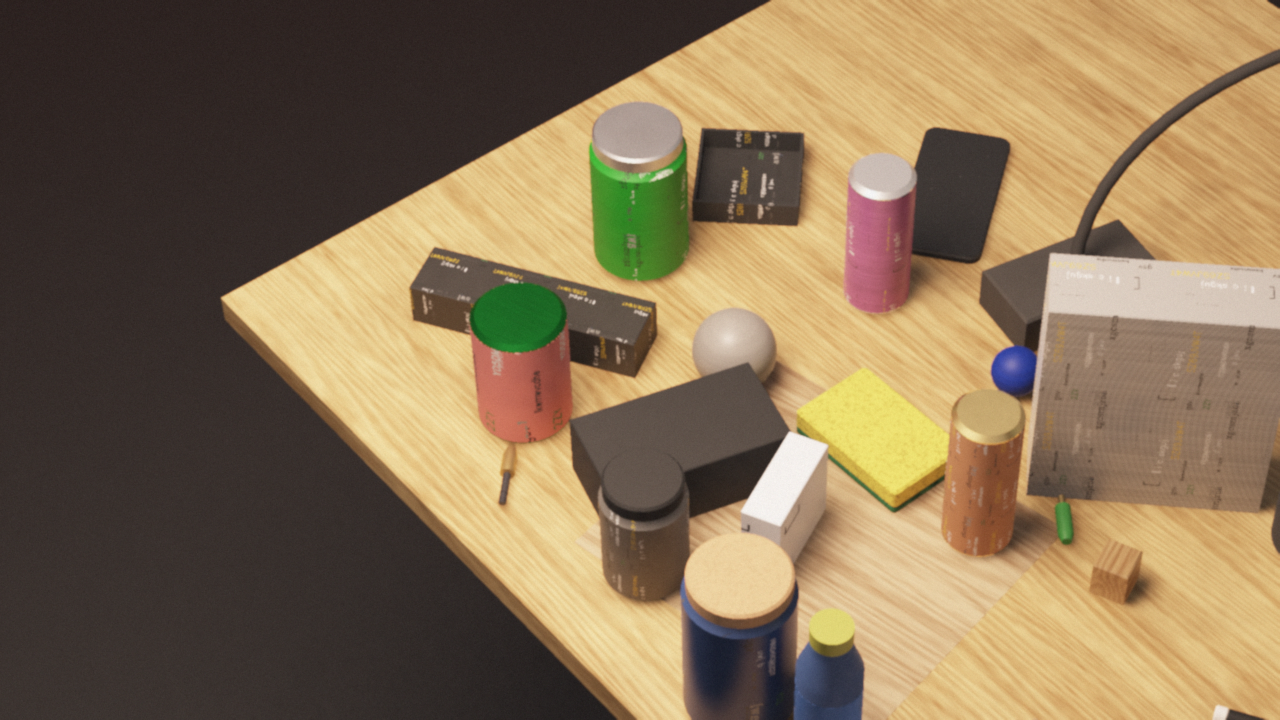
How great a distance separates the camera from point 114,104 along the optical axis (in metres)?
3.630

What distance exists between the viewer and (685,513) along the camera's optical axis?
190.3 cm

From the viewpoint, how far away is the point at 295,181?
3.514 m

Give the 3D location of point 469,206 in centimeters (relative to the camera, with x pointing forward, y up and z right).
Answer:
(224.6, 13.0, -14.4)

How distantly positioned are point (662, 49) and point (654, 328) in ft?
5.286

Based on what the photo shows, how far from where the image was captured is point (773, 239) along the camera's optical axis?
2.210 meters

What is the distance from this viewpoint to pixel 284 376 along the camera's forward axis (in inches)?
84.53

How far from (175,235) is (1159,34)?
151.7 centimetres

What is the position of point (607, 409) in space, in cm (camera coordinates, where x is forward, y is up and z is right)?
(200.5, -3.7, -2.4)

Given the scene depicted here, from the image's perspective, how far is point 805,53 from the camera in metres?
2.373

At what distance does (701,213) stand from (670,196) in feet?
0.351

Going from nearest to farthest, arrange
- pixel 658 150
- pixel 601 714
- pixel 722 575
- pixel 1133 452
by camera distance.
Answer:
pixel 722 575 < pixel 1133 452 < pixel 658 150 < pixel 601 714

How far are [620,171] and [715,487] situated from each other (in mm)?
275

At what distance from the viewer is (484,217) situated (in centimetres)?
223.7

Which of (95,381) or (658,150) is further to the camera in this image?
(95,381)

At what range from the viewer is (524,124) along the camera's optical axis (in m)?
3.581

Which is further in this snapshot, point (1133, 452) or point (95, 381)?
point (95, 381)

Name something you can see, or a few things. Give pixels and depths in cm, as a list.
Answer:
- can (521, 362): 198.9 cm
- ball (734, 343): 204.4 cm
